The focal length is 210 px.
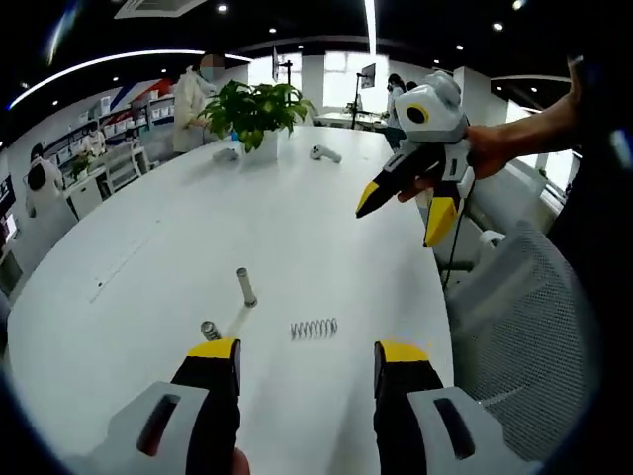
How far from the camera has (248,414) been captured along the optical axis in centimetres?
14.8

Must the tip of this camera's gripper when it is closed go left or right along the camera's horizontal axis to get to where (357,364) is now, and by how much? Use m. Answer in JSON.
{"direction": "right", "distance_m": 0.046}

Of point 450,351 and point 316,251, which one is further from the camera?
point 316,251

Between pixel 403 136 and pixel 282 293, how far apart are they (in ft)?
10.04

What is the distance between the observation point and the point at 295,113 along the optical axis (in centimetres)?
63.2

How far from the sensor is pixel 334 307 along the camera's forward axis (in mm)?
255

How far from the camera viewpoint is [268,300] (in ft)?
0.86

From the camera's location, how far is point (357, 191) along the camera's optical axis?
0.53 metres

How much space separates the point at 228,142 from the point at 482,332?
1.48 m

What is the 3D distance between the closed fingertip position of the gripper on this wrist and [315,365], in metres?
0.10

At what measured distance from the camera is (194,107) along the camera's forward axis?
42.70 inches

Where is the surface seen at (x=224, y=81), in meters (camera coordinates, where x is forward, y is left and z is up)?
(4.101, 2.427, 4.591)

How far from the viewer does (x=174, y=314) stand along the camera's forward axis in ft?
0.76

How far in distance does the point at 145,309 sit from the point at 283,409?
0.24 metres

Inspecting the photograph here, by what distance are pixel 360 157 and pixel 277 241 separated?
2.105 ft

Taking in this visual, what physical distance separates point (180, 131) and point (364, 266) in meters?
1.56

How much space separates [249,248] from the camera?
13.46 inches

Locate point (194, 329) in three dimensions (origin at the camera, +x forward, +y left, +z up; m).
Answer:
(0.218, 0.146, -0.103)

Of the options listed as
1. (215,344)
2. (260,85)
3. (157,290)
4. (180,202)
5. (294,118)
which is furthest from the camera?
(294,118)

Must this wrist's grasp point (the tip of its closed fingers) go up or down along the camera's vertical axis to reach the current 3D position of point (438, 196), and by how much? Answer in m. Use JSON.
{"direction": "up", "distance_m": 0.105}

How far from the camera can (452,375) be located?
0.553 ft

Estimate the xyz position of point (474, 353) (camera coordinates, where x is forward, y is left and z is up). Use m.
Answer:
(0.188, -0.217, -0.143)

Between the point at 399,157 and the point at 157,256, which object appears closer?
the point at 399,157

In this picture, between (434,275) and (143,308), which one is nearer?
(143,308)

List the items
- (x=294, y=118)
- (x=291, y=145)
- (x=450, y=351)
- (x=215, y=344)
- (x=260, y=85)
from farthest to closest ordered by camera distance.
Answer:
1. (x=291, y=145)
2. (x=294, y=118)
3. (x=260, y=85)
4. (x=450, y=351)
5. (x=215, y=344)

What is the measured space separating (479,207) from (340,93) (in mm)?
4862

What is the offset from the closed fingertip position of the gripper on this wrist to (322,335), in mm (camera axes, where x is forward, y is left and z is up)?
(108, -10, -43)
